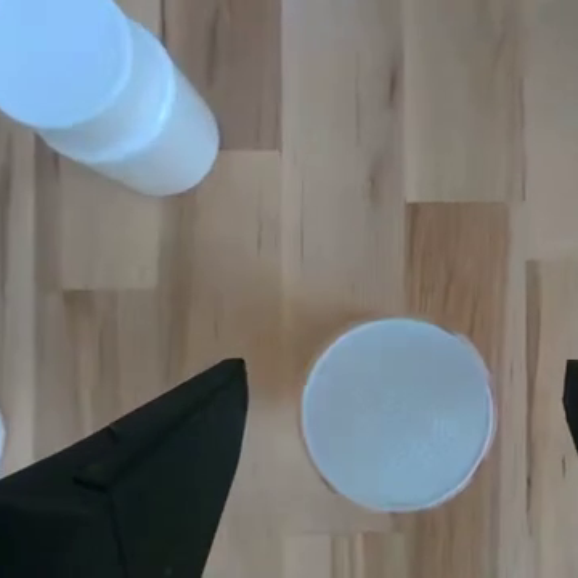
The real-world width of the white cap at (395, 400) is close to four centimetres.
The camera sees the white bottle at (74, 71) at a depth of eleven centimetres.
